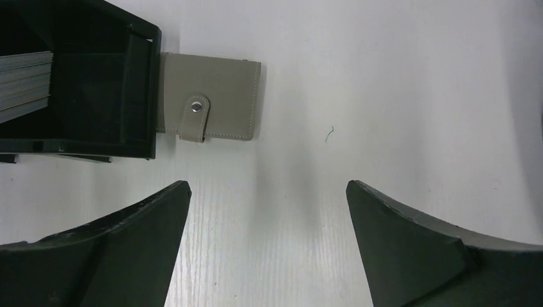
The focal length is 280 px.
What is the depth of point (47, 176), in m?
0.259
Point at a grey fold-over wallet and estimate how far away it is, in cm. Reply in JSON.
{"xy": [208, 92], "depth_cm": 25.0}
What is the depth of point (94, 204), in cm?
25.6
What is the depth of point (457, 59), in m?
0.271
